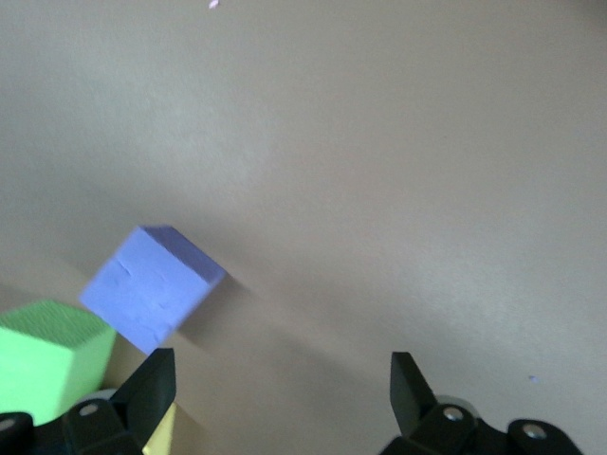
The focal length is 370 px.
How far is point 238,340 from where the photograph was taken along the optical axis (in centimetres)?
29.7

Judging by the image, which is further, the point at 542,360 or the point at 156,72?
the point at 542,360

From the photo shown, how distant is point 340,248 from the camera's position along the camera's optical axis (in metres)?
0.30

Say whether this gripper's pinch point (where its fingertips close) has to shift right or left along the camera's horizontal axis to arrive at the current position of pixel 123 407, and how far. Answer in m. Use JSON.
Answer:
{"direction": "left", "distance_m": 0.046}

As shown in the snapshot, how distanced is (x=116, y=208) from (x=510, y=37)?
34.3cm

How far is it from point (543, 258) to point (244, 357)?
26.1 centimetres

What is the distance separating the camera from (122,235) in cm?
28.9

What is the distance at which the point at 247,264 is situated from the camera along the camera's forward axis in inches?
11.58

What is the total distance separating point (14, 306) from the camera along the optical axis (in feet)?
0.95

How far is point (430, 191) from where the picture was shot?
0.30m

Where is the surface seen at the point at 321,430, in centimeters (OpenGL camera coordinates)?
(1.3, -16.6, -30.4)

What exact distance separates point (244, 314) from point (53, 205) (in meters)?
0.17

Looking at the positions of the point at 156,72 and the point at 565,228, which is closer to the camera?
the point at 156,72

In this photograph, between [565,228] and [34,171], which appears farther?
[565,228]

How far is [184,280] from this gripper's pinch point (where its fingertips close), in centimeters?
10.4

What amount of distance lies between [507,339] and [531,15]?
0.870ft

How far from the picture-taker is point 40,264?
0.29 meters

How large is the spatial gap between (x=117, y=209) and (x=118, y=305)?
89 mm

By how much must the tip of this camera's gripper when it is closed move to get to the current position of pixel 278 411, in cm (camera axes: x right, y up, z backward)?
(-1.3, -8.6, -13.7)

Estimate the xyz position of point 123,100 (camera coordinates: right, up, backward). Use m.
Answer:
(-0.142, 0.102, -0.283)

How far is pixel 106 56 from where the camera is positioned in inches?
11.04

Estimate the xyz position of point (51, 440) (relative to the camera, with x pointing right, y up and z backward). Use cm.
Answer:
(-6.9, -5.7, -9.9)

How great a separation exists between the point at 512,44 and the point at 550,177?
11.3cm

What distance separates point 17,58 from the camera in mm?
278

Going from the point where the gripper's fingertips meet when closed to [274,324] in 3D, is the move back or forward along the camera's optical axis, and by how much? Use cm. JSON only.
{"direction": "forward", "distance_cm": 13.3}
